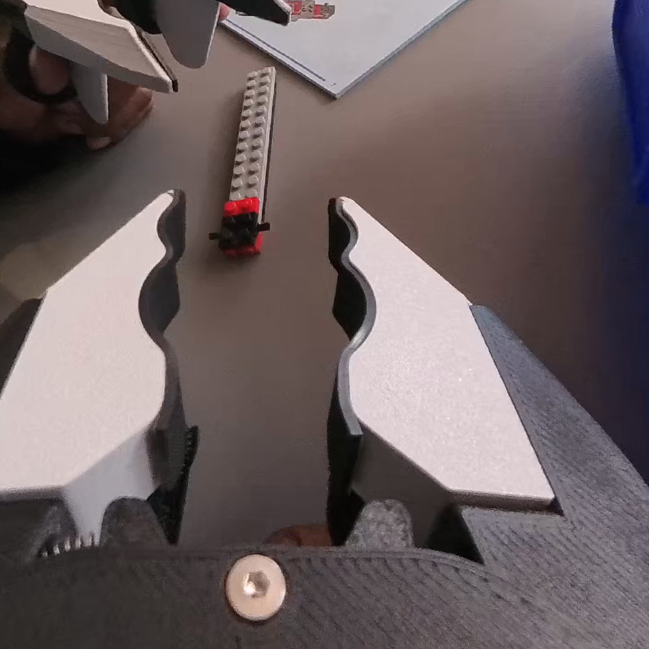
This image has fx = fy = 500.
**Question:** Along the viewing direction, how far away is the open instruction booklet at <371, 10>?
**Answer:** 26.2 centimetres.

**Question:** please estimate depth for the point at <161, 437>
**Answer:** 7.2 centimetres.

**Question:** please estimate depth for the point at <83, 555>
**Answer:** 5.4 centimetres.

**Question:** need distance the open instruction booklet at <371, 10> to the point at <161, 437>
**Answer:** 27.5 centimetres.

